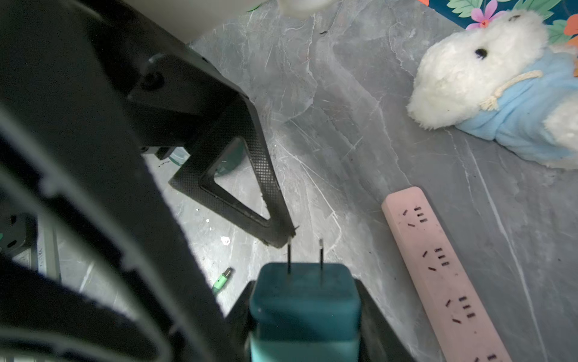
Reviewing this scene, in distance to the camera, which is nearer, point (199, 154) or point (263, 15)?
point (199, 154)

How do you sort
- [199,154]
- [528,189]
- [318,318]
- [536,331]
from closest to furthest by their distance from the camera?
[318,318] → [199,154] → [536,331] → [528,189]

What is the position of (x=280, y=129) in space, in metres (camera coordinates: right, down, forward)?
(-0.027, -0.068, 0.317)

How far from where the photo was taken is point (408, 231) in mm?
215

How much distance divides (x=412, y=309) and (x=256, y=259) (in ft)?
0.579

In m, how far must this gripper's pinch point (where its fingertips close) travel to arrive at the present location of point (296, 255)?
0.153

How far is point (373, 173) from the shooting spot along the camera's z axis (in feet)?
0.903

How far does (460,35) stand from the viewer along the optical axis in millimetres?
240

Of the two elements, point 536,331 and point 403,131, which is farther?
point 403,131

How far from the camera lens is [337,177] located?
278mm

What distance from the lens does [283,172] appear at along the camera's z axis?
0.288 m

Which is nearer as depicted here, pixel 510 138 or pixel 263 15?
pixel 510 138

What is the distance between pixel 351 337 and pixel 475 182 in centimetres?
28.4

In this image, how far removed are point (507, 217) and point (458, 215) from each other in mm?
54

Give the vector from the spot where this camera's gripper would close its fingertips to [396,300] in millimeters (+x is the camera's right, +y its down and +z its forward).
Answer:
(104, 73, 121)

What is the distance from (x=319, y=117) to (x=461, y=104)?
0.175 m

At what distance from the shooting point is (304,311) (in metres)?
0.067

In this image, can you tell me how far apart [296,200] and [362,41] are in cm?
31.1

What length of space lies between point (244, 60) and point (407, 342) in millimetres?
455

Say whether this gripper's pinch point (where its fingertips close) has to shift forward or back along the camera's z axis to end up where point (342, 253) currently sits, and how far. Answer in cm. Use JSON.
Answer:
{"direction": "forward", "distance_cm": 14.4}

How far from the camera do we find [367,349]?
0.068 meters

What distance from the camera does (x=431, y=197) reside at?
25.7 cm

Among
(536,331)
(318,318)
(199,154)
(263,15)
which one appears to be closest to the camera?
(318,318)

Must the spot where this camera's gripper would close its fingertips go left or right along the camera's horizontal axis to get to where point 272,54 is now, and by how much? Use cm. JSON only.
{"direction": "left", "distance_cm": 5.0}

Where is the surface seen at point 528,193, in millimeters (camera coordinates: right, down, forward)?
(283, 20, 249)

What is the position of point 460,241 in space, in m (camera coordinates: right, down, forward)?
(0.187, 0.071, 0.234)

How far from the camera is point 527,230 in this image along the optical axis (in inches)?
9.18
